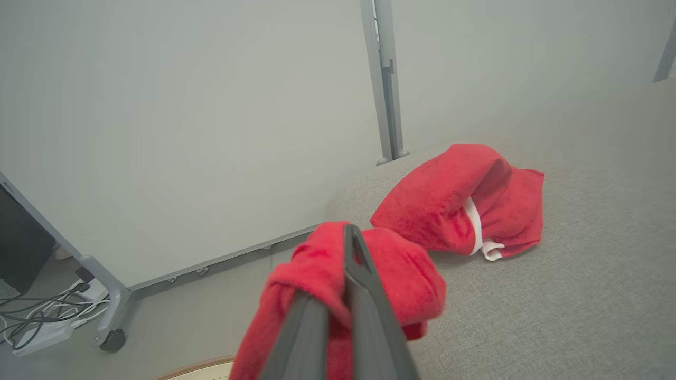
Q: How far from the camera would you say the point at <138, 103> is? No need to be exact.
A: Looks like 0.58 metres.
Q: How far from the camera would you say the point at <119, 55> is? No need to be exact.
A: Looks like 0.53 metres.
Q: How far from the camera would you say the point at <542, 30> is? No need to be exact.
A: Looks like 0.69 metres.
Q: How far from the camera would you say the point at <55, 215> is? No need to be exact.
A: Looks like 0.65 metres.
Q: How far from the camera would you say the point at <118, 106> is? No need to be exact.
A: Looks like 0.57 metres.
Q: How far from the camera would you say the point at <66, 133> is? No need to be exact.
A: Looks like 0.57 metres.
